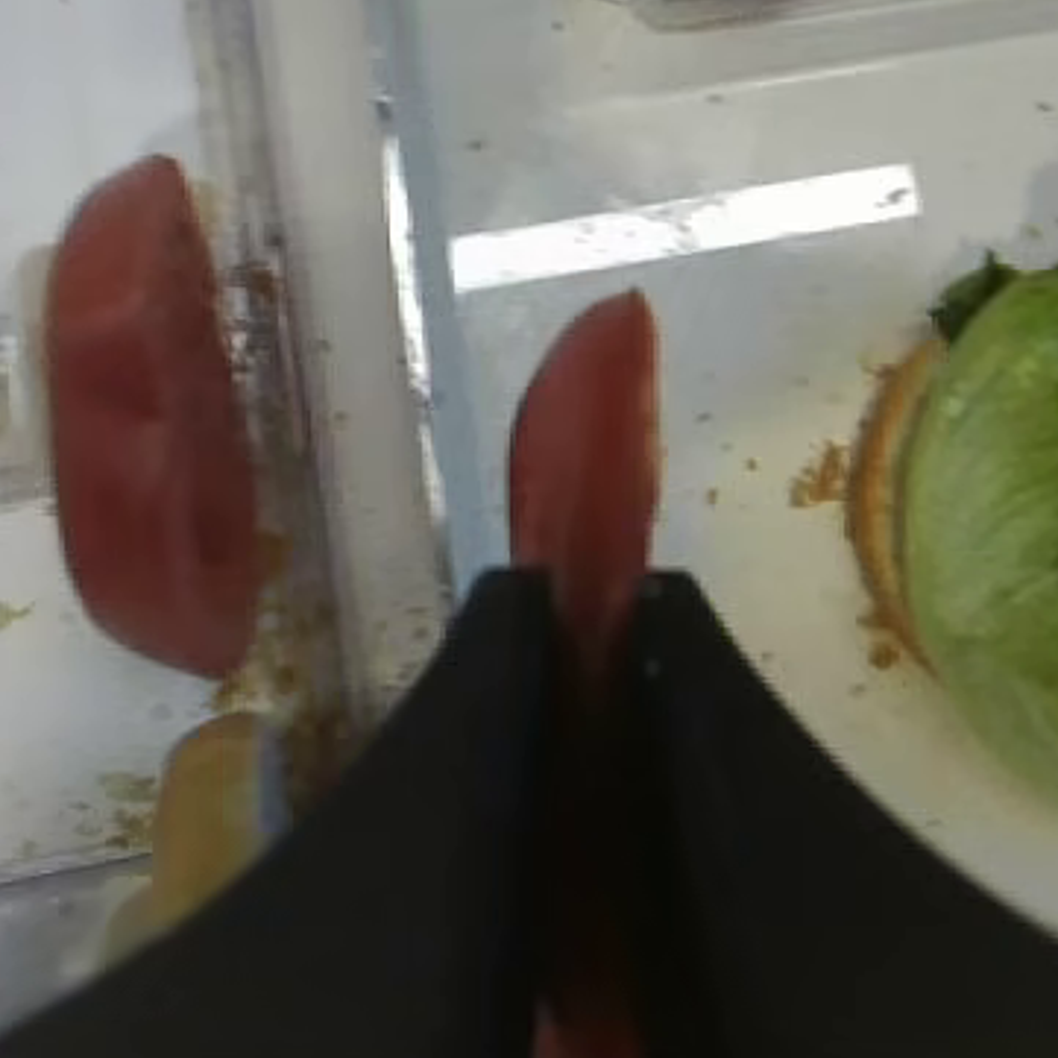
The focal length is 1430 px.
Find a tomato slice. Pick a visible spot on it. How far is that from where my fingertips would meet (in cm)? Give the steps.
Where the fingertips would meet: at (590, 671), depth ~ 12.1 cm
Tomato slice: at (153, 470), depth ~ 20.8 cm
Forward = object depth - fingertip depth = 20.8 - 12.1 = 8.7 cm
Right of the fingertips ~ -6.2 cm
Down from the fingertips ~ -0.9 cm
Distance = sqrt(forward**2 + right**2 + down**2) = sqrt(8.7**2 + (-6.2)**2 + (-0.9)**2) = 10.7 cm
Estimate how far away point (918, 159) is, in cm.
29.2
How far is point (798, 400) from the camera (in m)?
0.285
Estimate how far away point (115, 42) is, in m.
0.282
